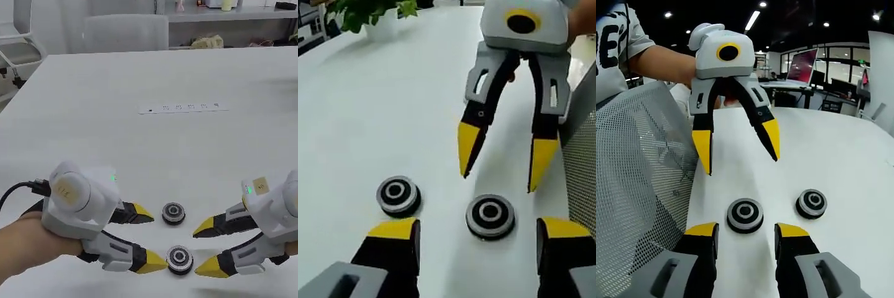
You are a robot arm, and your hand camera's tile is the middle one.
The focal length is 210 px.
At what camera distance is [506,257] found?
16.1cm

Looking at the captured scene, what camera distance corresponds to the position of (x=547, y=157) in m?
0.161

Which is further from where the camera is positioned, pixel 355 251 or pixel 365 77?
pixel 365 77

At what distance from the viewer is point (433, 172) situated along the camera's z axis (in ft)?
0.789

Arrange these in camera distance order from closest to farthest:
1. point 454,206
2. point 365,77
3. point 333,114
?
point 454,206 → point 333,114 → point 365,77

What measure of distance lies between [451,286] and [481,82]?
0.193 metres

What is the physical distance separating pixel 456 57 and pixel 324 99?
0.348 m

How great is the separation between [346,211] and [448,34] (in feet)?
2.314

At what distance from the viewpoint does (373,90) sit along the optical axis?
16.17 inches

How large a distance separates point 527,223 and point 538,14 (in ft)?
0.596

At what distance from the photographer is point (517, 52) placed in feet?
0.592

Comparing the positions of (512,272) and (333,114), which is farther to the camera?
(333,114)

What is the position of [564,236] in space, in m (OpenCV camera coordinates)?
(0.051, 0.042, 0.079)

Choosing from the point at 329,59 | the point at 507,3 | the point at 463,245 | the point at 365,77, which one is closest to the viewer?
the point at 507,3

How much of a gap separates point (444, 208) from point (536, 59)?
0.169m

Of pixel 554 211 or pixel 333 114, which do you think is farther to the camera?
pixel 333 114

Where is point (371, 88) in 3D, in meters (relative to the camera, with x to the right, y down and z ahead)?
(-0.166, -0.123, 0.420)

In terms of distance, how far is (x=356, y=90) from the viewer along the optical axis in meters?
0.424

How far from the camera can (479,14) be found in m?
1.050

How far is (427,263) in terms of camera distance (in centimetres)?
16.7

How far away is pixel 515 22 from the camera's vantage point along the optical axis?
0.435ft

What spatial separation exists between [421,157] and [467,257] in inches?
5.26

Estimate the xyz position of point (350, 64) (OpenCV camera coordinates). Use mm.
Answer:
(-309, -245, 568)
